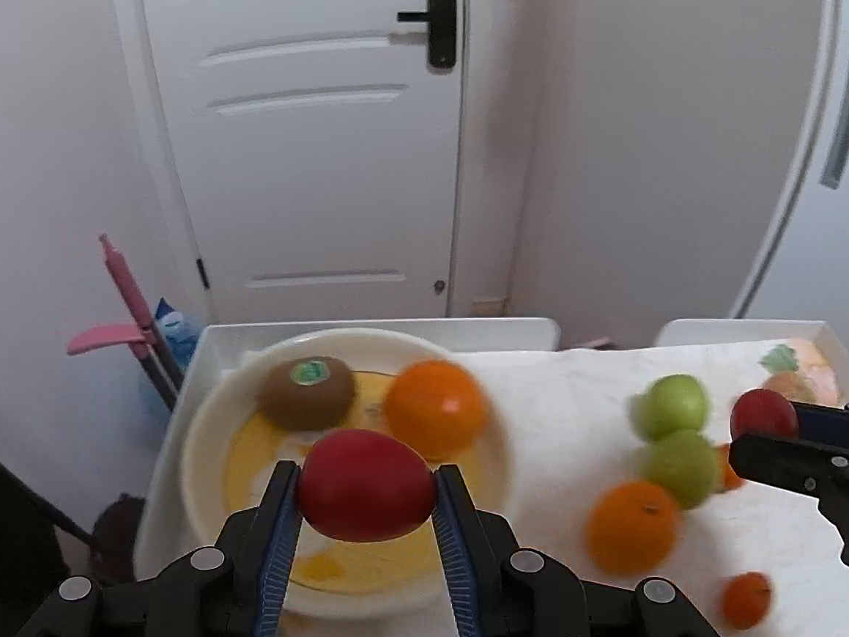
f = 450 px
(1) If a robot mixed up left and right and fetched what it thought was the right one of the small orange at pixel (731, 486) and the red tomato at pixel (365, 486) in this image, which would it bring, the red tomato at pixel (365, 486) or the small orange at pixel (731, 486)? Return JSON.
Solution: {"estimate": "the red tomato"}
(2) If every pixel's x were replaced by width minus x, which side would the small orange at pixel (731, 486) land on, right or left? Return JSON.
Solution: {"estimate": "left"}
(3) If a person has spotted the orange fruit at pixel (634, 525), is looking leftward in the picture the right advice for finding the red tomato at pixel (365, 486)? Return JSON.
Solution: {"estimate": "yes"}
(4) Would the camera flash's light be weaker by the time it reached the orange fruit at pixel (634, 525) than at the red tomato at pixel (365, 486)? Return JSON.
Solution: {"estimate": "yes"}
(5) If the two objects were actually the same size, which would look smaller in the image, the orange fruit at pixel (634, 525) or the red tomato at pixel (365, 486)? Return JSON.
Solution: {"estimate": "the orange fruit"}
